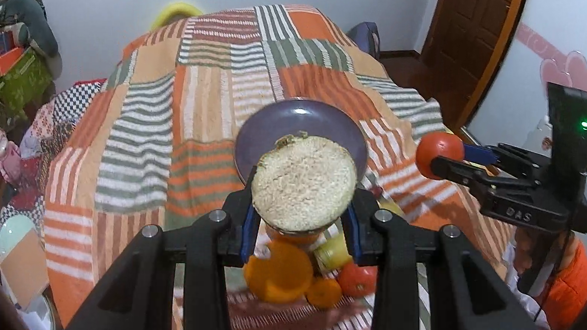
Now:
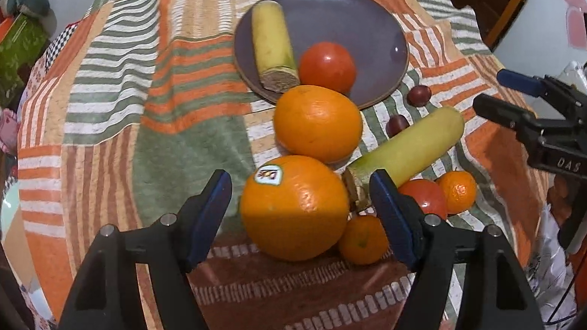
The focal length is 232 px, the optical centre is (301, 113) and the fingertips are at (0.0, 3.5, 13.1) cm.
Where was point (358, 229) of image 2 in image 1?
[319, 285]
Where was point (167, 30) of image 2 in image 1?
[180, 129]
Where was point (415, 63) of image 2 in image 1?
[374, 166]
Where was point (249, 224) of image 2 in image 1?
[248, 281]
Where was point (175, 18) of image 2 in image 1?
[186, 119]
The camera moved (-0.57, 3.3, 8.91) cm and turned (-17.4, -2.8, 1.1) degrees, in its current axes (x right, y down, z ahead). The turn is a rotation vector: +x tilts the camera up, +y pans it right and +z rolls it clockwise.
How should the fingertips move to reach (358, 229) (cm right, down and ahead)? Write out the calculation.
Match in image 1: (319, 285)
Lens distortion: too large to triangulate
Depth by eye ≈ 12.8 cm
Right of the camera ≈ 3.5 cm
Down from the camera ≈ 7.2 cm
From the fingertips = (right, down, depth) − fingertips = (3.5, 7.2, 12.8) − (0.0, 3.5, 13.1) = (3.5, 3.7, -0.3) cm
Would the fingertips close on that exact spot? no
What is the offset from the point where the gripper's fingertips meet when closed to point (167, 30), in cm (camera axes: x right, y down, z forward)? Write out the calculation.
Match in image 1: (180, 129)
Lens distortion: too large to triangulate
Depth by eye ≈ 24.6 cm
Right of the camera ≈ -17.1 cm
Down from the camera ≈ -10.5 cm
From the fingertips = (right, down, depth) − fingertips = (-17.1, -10.5, 24.6) − (0.0, 3.5, 13.1) = (-17.1, -14.0, 11.5) cm
Would the fingertips close on that exact spot? no
